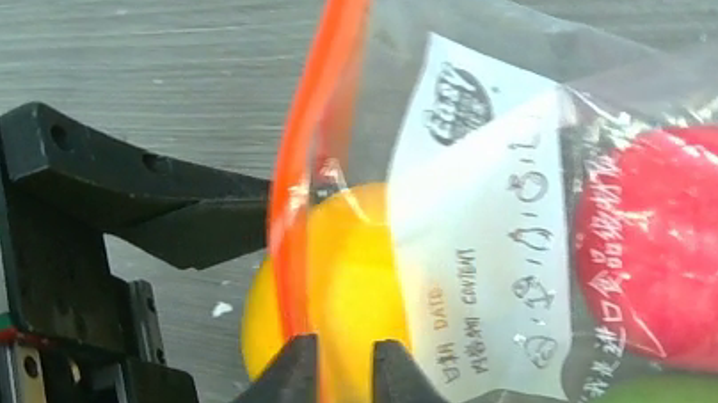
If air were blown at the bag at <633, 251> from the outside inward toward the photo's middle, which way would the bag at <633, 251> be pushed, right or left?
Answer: left
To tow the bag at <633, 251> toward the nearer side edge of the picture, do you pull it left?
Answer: no
